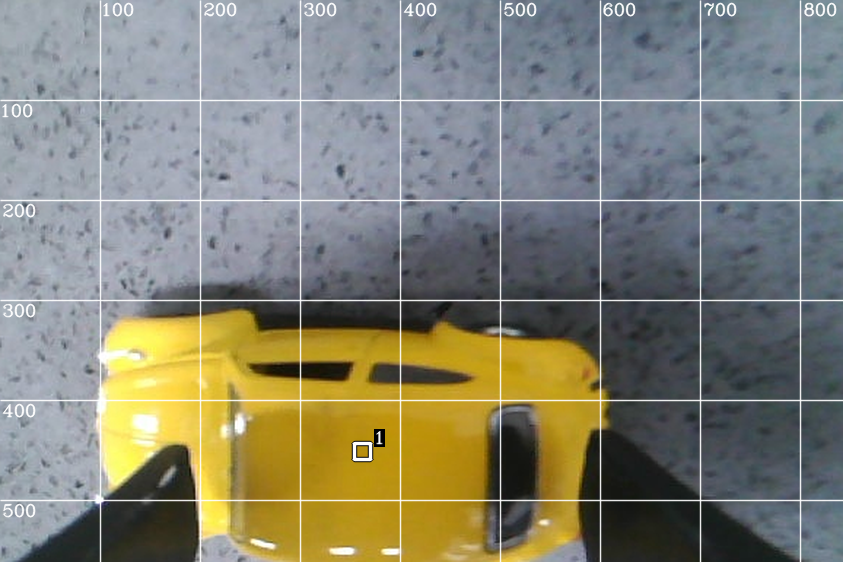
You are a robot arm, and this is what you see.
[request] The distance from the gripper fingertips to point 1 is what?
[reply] 1.2 centimetres
